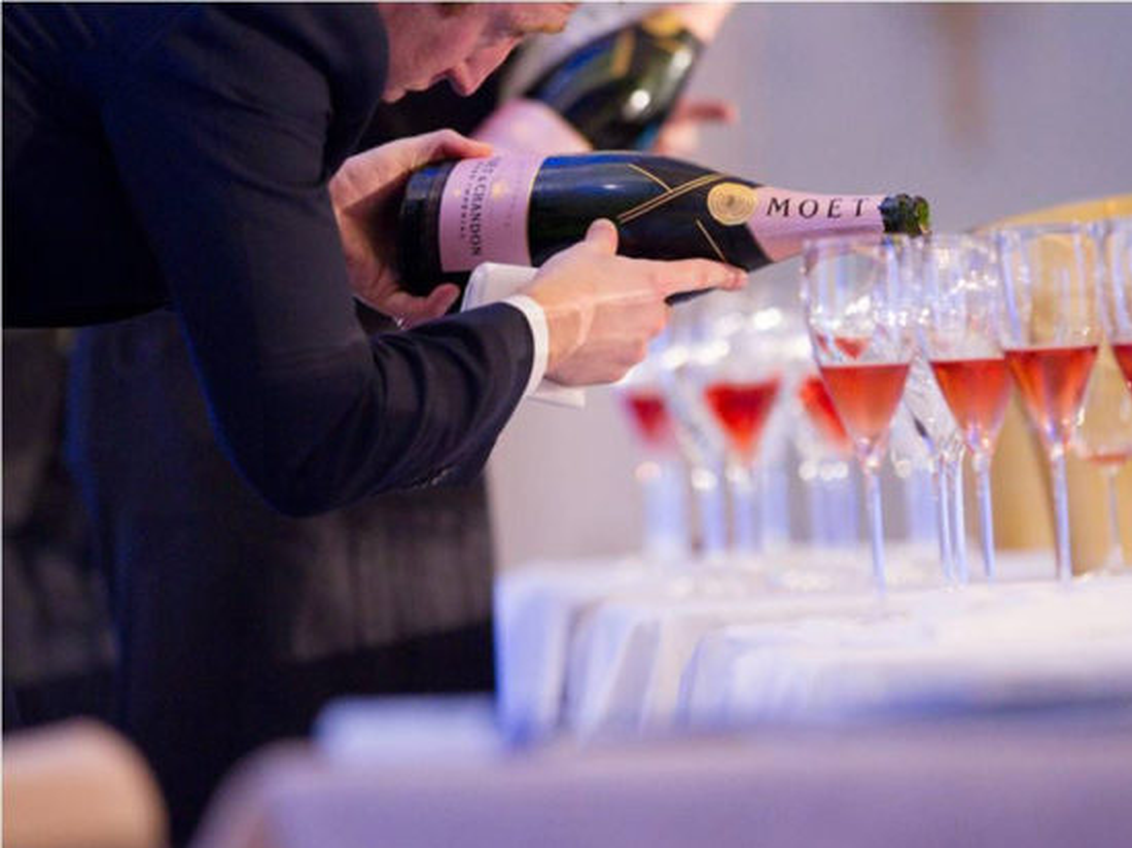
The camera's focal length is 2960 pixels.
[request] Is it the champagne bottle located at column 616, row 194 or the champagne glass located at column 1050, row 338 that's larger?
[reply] The champagne bottle
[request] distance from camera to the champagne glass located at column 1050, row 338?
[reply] 1.68 m
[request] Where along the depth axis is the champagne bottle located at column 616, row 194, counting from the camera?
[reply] 1.89 m
